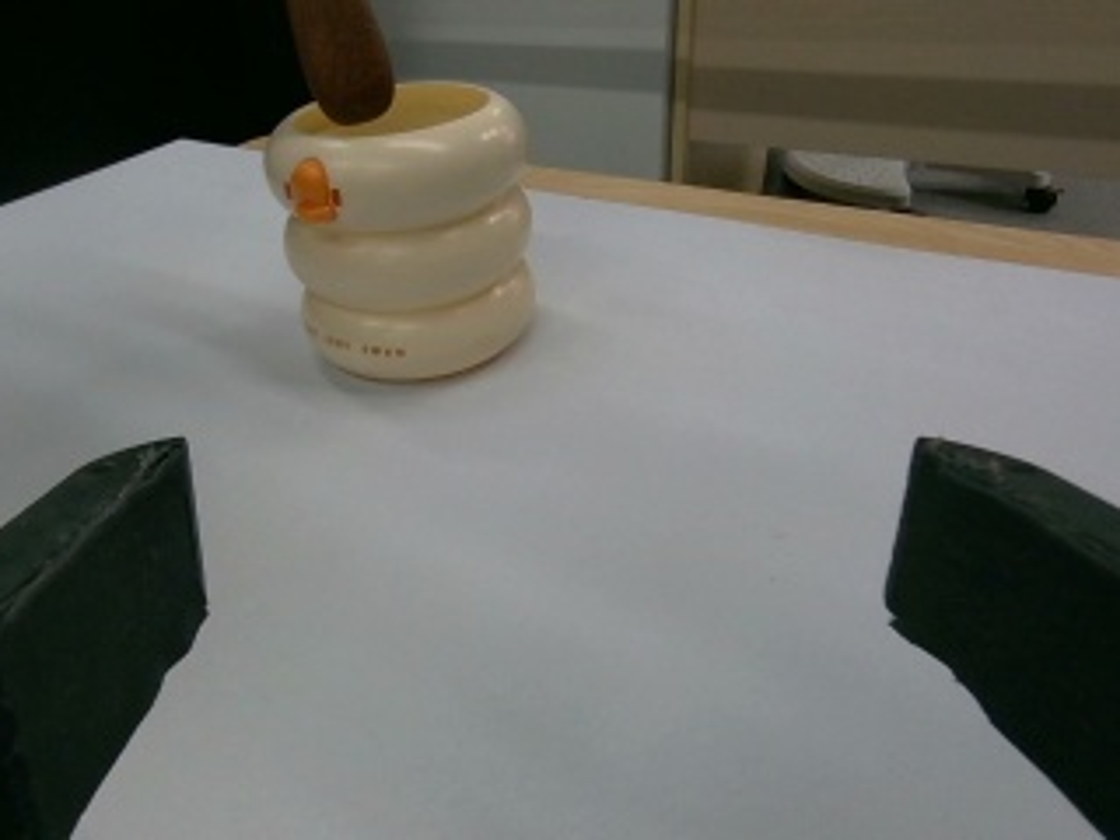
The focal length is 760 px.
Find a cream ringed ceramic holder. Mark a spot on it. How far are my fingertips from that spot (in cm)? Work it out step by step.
Where the fingertips would meet: pixel (534, 464), depth: about 11.2 cm
Cream ringed ceramic holder: pixel (397, 187), depth: about 26.3 cm
Forward = object depth - fingertip depth = 26.3 - 11.2 = 15.1 cm
Right of the fingertips: about -3.5 cm
Down from the fingertips: about -8.7 cm
Straight-line distance = sqrt(forward^2 + right^2 + down^2) = sqrt(15.1^2 + (-3.5)^2 + (-8.7)^2) = 17.8 cm
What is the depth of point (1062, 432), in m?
0.253
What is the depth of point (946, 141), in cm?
123.8
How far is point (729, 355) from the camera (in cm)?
31.1
